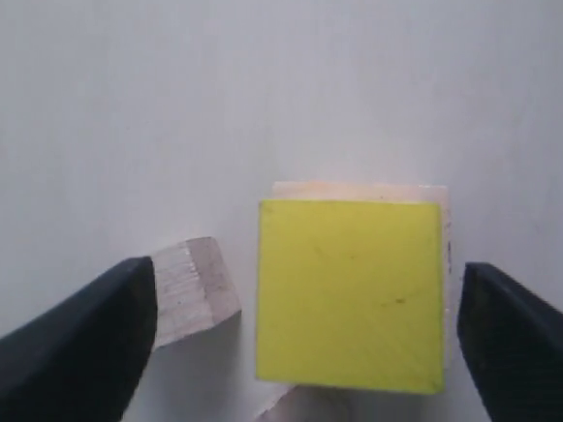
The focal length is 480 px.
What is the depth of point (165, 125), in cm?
31.3
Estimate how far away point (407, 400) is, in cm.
27.9
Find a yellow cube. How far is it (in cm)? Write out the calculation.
Position in the image: (350, 317)
Opposite edges: (348, 387), (354, 201)
Size in the image = sqrt((354 - 348)^2 + (387 - 201)^2) = 186 px
Physical size: about 5.8 cm
Depth = focal length * physical size / size in the image = 480 * 5.8 / 186 = 15.0 cm
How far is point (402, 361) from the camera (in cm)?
14.8
